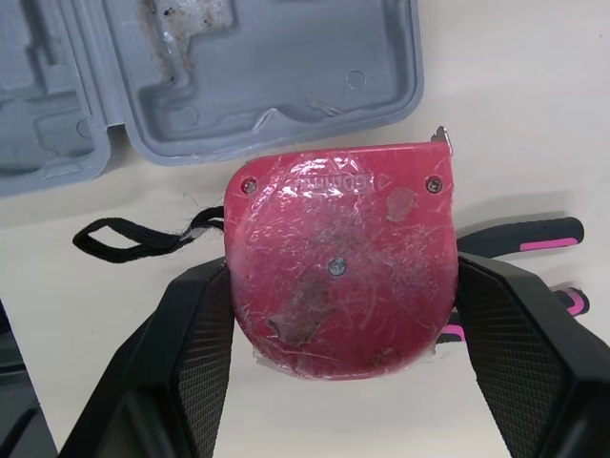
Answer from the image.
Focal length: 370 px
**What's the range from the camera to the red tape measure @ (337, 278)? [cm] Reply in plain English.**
The z-distance from the camera to the red tape measure @ (337, 278) is 9.0 cm.

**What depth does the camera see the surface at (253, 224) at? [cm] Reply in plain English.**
Seen from the camera, the surface at (253, 224) lies at a depth of 9.1 cm.

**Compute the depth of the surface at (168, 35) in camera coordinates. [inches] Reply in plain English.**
The z-distance from the camera to the surface at (168, 35) is 5.9 in.

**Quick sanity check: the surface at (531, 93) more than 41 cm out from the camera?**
no

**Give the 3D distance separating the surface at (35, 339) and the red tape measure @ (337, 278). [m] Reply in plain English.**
As the crow flies, the surface at (35, 339) to the red tape measure @ (337, 278) is 0.181 m.

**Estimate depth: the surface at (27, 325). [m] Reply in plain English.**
Seen from the camera, the surface at (27, 325) lies at a depth of 0.186 m.

